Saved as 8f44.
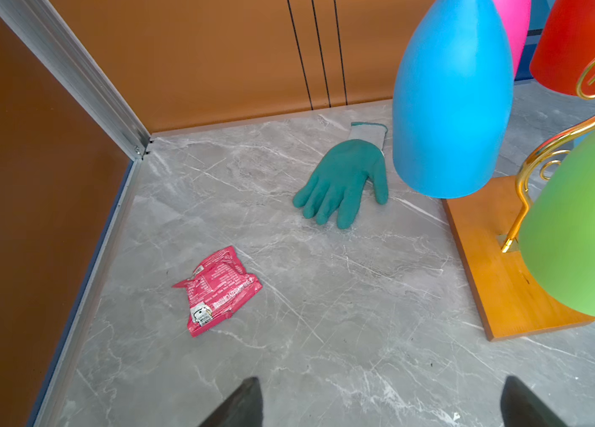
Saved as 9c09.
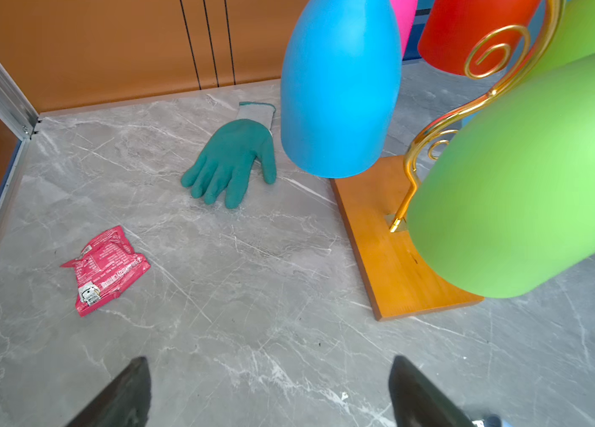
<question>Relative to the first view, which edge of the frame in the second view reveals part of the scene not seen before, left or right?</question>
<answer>right</answer>
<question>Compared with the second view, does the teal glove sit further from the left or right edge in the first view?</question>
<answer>left</answer>
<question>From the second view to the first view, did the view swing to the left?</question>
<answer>yes</answer>
